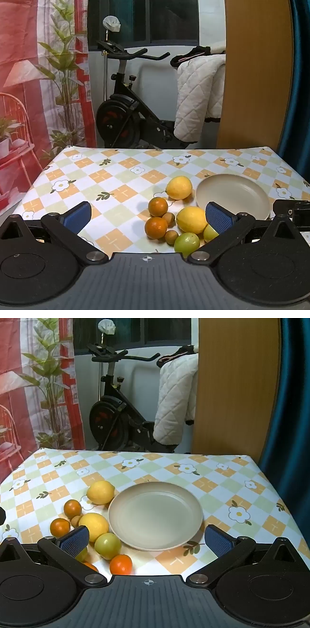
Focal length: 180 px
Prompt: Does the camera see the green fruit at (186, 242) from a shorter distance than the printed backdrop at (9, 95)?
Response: yes

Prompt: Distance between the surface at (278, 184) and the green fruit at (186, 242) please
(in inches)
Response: 15.4 inches

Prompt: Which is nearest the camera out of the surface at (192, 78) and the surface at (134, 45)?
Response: the surface at (192, 78)

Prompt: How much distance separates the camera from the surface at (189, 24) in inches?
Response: 46.6 inches

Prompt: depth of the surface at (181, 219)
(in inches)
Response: 12.7 inches

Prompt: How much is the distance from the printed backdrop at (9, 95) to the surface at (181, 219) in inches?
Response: 36.2 inches

